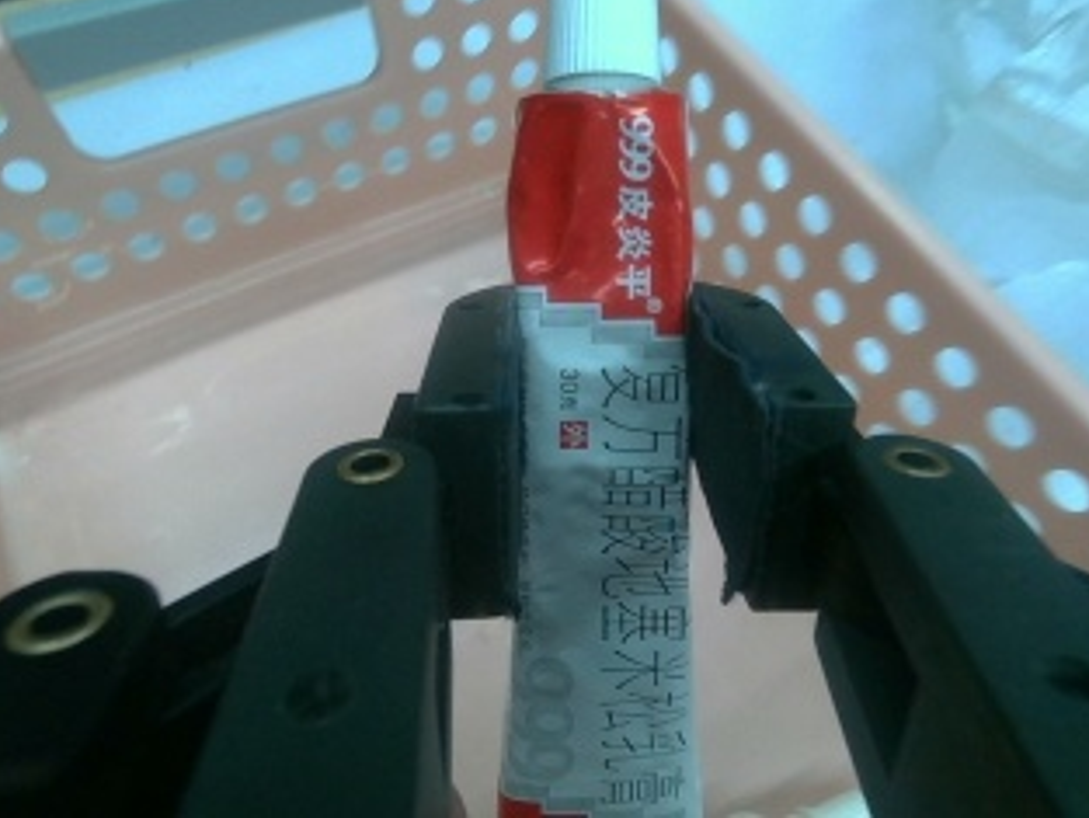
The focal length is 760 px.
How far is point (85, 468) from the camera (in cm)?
19.9
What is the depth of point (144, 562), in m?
0.187
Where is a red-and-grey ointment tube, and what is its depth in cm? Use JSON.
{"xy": [603, 722], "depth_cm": 9.6}
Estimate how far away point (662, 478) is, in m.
0.096
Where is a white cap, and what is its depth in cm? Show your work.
Position in the image: (610, 53)
Opposite edges: (551, 33), (659, 33)
Span in pixels = 659 - 551 = 108 px
Physical span ≈ 1.3 cm
Depth = focal length * physical span / span in pixels = 760 * 1.3 / 108 = 9.1 cm
